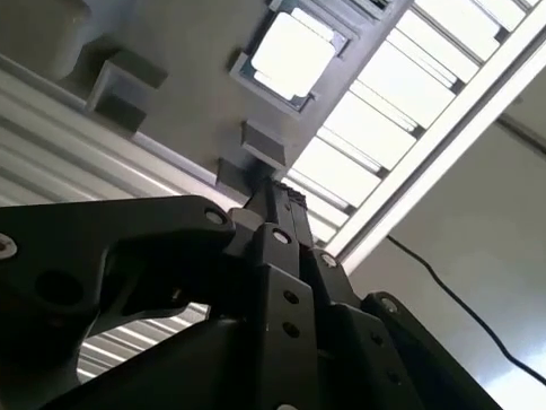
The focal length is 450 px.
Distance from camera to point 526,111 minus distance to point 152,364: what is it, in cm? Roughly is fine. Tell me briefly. by 113 centimetres
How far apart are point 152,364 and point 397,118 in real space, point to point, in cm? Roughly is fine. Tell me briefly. About 29 centimetres apart.
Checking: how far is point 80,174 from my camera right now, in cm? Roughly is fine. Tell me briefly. 34 centimetres.
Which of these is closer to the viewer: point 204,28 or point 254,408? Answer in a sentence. Point 254,408 sits closer.
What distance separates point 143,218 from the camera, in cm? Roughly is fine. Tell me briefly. Approximately 9 centimetres.
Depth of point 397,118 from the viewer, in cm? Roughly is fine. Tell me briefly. Around 33 centimetres.
